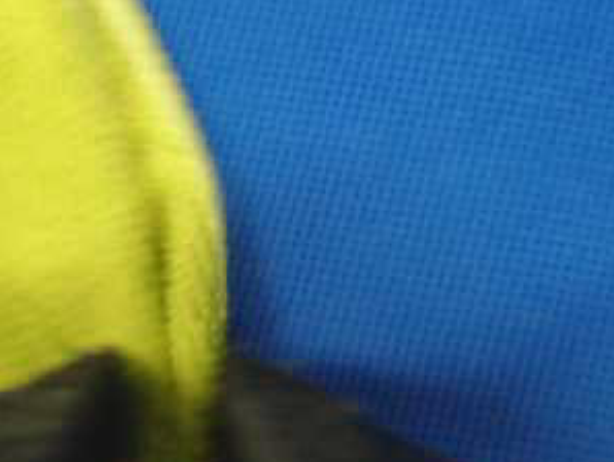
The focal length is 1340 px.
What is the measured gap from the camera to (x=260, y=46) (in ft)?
0.581

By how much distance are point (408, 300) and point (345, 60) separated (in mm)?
33

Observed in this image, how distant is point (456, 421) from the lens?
0.172 meters

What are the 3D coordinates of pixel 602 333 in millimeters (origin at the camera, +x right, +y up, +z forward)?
(37, -13, 173)

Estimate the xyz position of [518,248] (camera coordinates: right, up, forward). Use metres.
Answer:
(0.027, -0.002, 0.174)

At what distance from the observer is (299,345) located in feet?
0.574

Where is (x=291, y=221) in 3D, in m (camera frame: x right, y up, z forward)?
(-0.002, 0.001, 0.172)

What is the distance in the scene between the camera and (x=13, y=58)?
6.94 inches

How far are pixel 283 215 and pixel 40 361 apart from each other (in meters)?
0.036

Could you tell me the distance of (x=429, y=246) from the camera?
0.568 ft

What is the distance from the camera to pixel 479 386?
170 millimetres

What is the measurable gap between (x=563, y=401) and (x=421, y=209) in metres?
0.030

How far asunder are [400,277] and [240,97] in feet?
0.102

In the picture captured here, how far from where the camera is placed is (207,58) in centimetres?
17.6

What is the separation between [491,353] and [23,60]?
0.235 ft

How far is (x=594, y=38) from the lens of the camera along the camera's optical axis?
0.183m

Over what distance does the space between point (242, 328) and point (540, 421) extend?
39 millimetres

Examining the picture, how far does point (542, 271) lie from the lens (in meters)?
0.174
